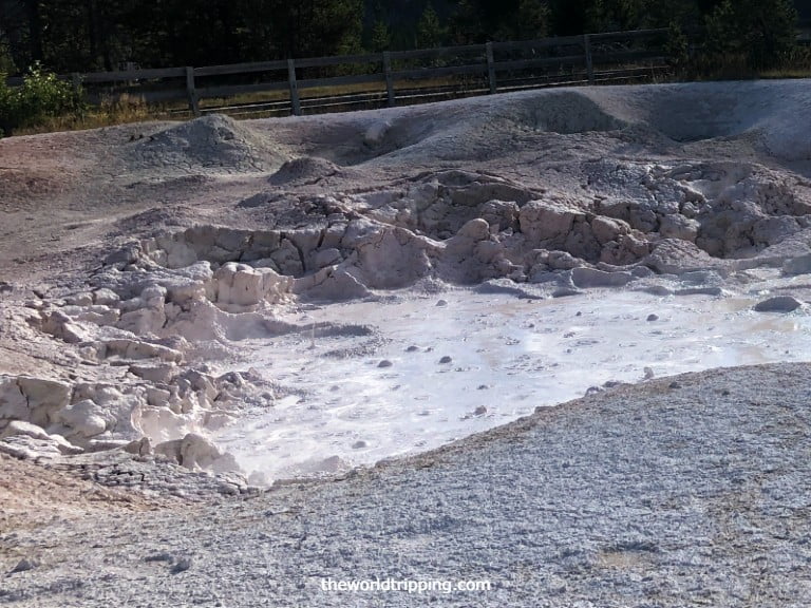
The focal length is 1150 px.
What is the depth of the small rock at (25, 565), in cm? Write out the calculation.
Opposite edges: (12, 568), (39, 563)
True span: about 11.3 cm
Span in the image = sqrt((39 - 12)^2 + (568 - 563)^2) = 27 px
Depth = focal length * true span / span in the image = 1150 * 11.3 / 27 = 481.3 cm
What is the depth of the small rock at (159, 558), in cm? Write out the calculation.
Opposite edges: (144, 557), (174, 558)
True span: about 11.4 cm
Span in the image = sqrt((174 - 144)^2 + (558 - 557)^2) = 30 px
Depth = focal length * true span / span in the image = 1150 * 11.4 / 30 = 437.0 cm
